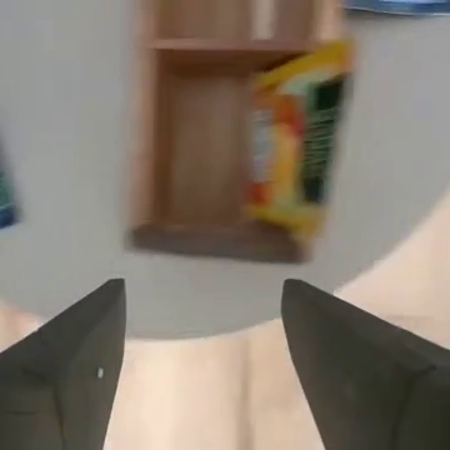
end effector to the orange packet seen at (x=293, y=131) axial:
65 mm.
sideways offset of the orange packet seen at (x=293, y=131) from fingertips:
Right 37 mm.
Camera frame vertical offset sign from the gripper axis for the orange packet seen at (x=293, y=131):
Up.
